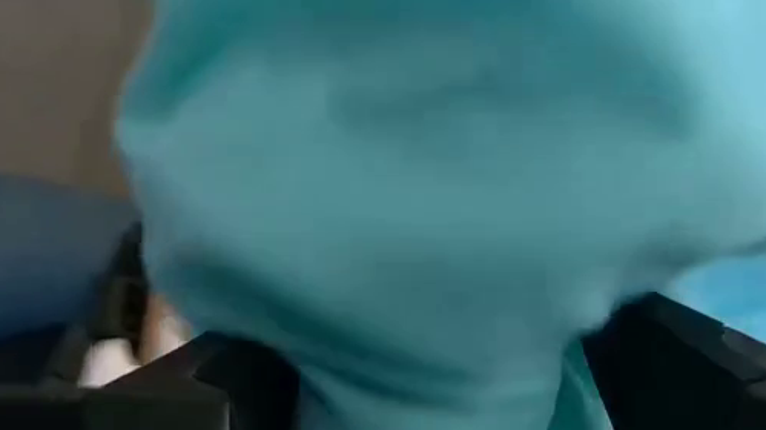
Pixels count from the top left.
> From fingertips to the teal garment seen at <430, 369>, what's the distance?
3.7 centimeters
